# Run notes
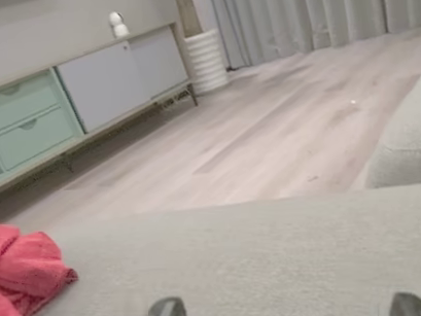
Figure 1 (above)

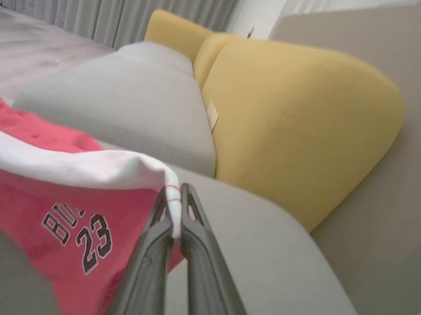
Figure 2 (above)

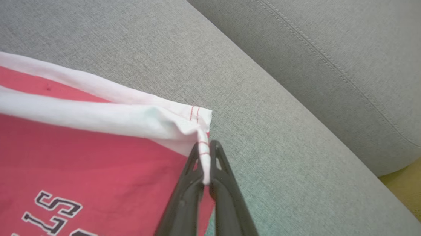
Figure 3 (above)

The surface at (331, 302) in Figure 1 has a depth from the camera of 0.26 m.
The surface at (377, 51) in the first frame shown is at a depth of 3.10 m.
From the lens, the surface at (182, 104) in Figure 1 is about 3.54 m away.
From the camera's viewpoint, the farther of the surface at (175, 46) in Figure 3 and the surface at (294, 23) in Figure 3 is the surface at (294, 23) in Figure 3.
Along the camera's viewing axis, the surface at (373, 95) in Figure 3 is 0.30 m out.
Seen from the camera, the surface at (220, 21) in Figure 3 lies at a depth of 0.36 m.
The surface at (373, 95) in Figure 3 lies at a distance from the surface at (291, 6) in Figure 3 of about 0.20 m.
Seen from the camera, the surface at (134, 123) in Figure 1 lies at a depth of 3.43 m.
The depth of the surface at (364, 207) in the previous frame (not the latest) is 0.62 m.
